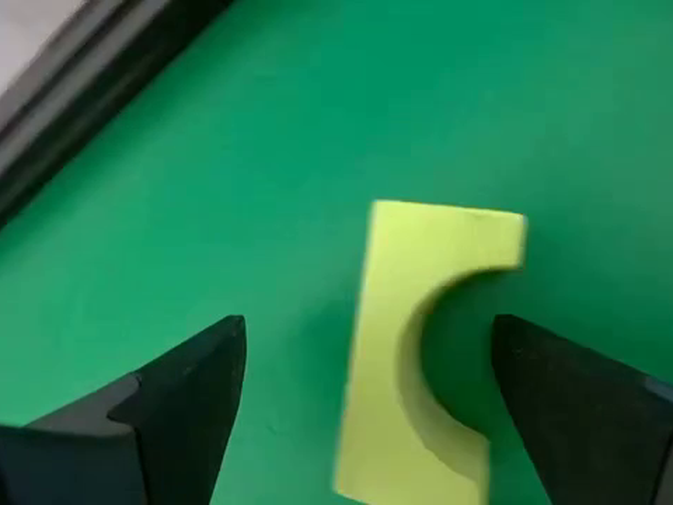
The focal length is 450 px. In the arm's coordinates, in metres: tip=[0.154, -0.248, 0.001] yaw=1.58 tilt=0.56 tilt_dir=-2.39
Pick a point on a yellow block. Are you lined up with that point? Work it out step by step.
Yellow block: pixel (383, 351)
Spot straight below the gripper: (371, 331)
Error right in the picture ≈ 0.010 m
Error up in the picture ≈ -0.001 m
Picture right, in the arm's axes = (cos(yaw), sin(yaw)) = (cos(1.58), sin(1.58)) = (-0.009, 1.000)
Picture up, in the arm's axes = (-sin(yaw), cos(yaw)) = (-1.000, -0.009)
Move = error right * picture right + error up * picture up = 0.010 * (-0.009, 1.000) + (-0.001) * (-1.000, -0.009) = (0.001, 0.010) m
Goal = tip + move = (0.154, -0.248) + (0.001, 0.010) = (0.155, -0.238) m
Length of the move = sqrt(0.001^2 + 0.010^2) = 0.010 m
Lined up (within 0.02 m)? 0.010 < 0.02, so yes
